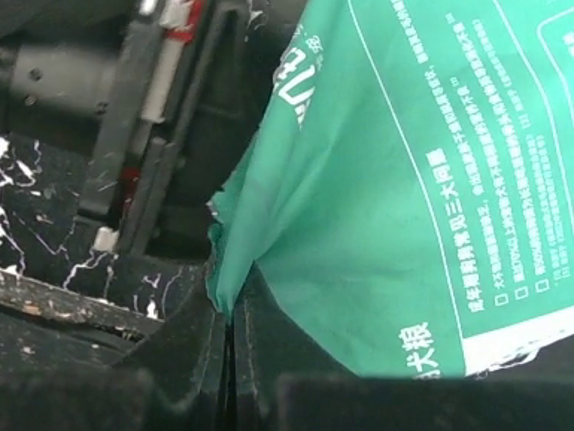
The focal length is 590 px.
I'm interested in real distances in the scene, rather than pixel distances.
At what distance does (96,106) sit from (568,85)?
0.15 meters

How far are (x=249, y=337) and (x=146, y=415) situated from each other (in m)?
0.06

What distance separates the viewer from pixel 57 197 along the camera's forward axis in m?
0.36

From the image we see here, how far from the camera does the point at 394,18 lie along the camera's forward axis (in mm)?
176

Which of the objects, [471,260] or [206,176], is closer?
[471,260]

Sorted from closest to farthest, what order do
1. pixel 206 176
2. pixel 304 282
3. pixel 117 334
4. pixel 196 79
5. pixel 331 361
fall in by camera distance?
pixel 331 361 < pixel 304 282 < pixel 196 79 < pixel 206 176 < pixel 117 334

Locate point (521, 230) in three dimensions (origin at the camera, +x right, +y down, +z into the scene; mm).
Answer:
(68, 4, 178)

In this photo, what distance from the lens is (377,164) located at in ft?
0.56

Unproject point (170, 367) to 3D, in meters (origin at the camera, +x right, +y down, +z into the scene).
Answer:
(-0.016, 0.021, 0.081)

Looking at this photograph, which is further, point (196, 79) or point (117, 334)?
point (117, 334)

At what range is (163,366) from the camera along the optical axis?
81 mm

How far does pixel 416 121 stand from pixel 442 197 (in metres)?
0.02

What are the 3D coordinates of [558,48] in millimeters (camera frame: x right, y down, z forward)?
(80, -50, 178)

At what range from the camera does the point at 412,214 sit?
172 millimetres

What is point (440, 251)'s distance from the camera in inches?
6.85

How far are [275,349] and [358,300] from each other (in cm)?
8.3

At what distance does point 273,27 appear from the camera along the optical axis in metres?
0.32

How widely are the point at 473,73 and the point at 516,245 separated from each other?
2.05 inches

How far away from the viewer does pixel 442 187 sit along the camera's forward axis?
17.3 centimetres

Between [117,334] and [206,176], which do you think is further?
[117,334]

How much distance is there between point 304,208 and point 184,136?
0.05 m

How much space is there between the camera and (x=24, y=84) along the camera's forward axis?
0.593 ft

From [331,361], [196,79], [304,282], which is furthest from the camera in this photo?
[196,79]
